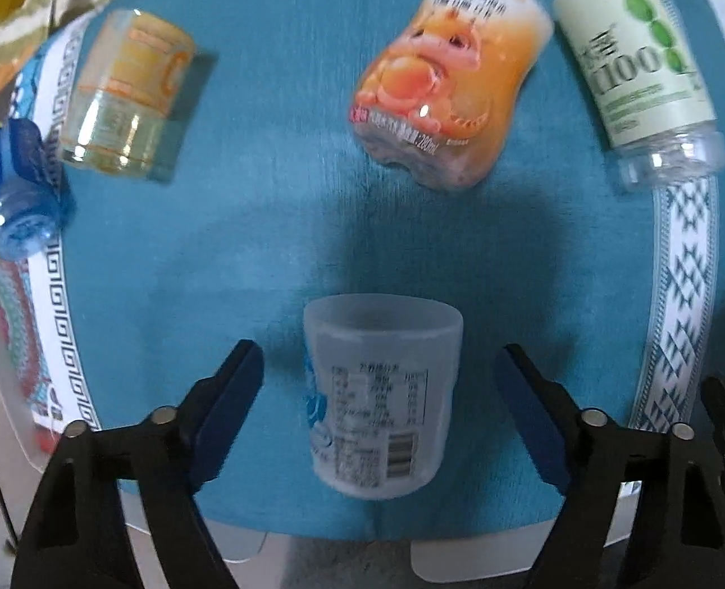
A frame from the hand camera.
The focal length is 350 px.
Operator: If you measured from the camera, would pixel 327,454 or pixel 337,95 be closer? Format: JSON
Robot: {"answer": "pixel 327,454"}
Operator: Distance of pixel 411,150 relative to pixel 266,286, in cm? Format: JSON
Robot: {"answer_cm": 9.9}
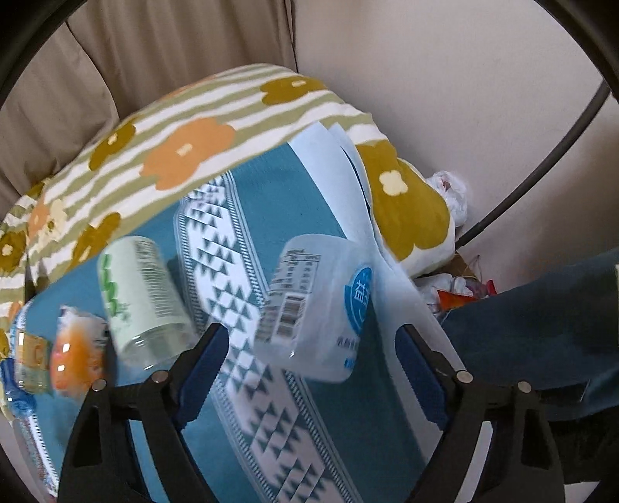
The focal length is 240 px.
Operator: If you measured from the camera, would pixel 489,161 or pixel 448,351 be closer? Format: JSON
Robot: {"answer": "pixel 448,351"}
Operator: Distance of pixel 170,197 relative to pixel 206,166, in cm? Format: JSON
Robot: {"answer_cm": 11.5}
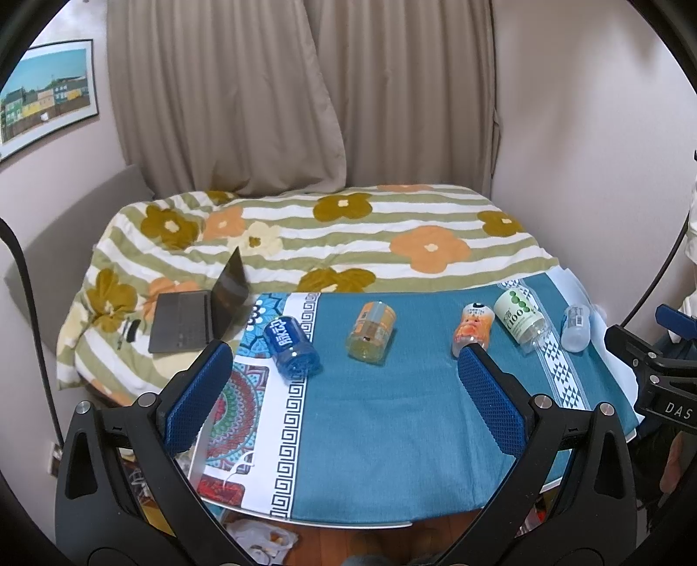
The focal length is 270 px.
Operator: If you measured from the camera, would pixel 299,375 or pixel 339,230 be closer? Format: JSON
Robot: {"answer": "pixel 299,375"}
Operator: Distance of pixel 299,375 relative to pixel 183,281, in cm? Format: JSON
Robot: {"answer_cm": 75.6}
